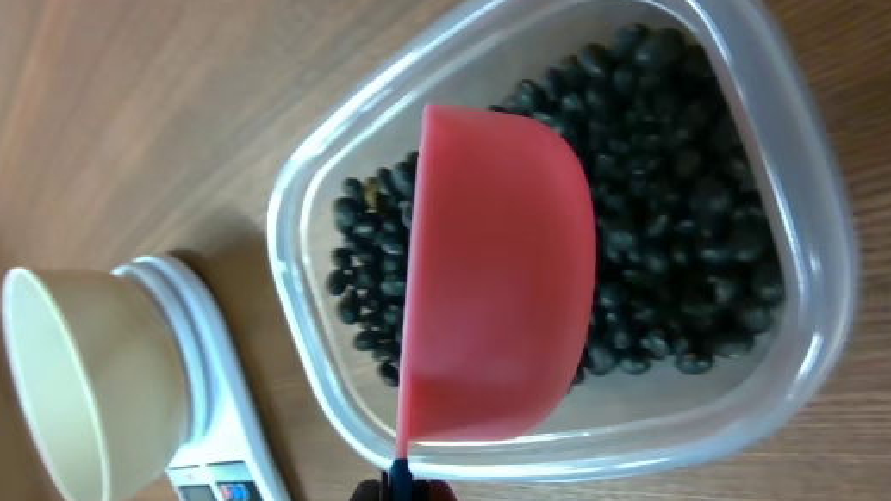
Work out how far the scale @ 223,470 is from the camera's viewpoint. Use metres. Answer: It's 0.395 metres away.
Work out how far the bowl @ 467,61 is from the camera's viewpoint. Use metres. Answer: It's 0.145 metres away.
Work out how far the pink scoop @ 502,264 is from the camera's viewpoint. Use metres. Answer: It's 0.096 metres away.
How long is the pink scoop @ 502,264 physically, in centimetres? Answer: I'd say 6.1 centimetres.
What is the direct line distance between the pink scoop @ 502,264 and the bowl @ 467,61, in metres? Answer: About 0.075 metres apart.
